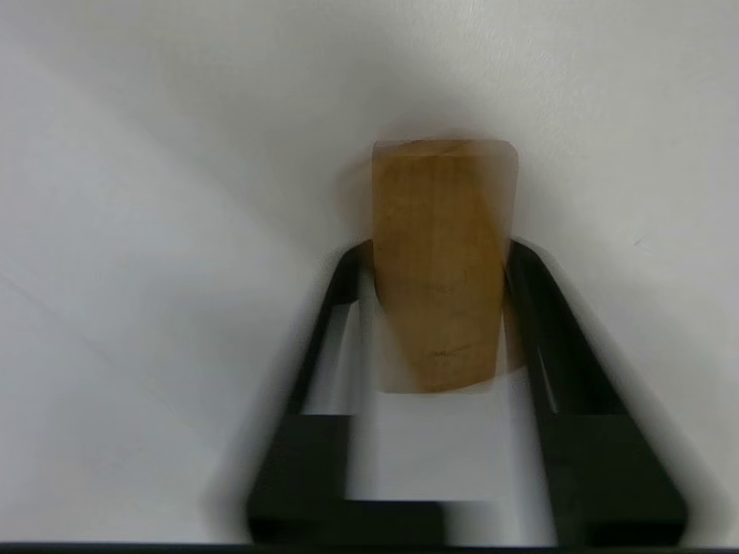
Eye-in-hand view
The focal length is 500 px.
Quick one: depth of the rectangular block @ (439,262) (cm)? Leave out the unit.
13.0

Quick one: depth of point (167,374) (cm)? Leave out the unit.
16.2

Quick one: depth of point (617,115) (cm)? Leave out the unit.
14.0

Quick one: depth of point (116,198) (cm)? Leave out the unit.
13.7

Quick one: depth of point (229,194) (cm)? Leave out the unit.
14.0

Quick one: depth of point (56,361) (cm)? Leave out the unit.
15.6

